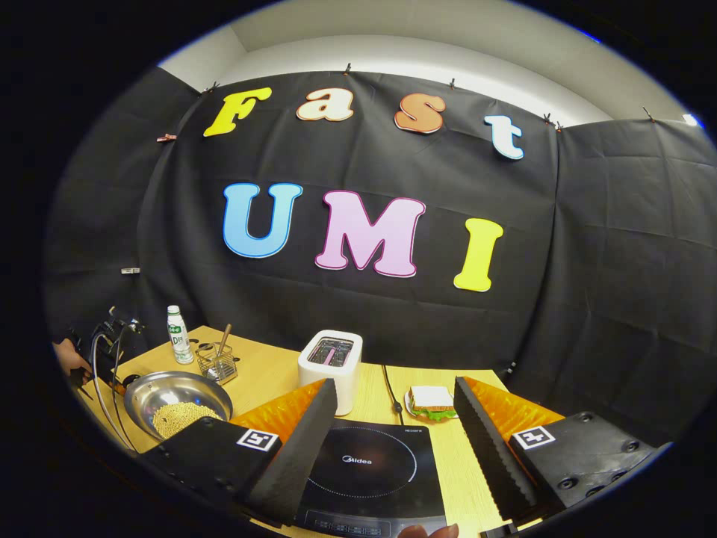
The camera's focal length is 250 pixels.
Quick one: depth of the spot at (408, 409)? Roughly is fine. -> 20 inches
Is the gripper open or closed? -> Open
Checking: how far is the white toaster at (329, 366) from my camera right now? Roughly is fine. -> 19 inches
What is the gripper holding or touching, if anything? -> The gripper doesn't appear to be holding anything between its fingers.
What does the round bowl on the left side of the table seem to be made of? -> Shiny metal, likely stainless steel
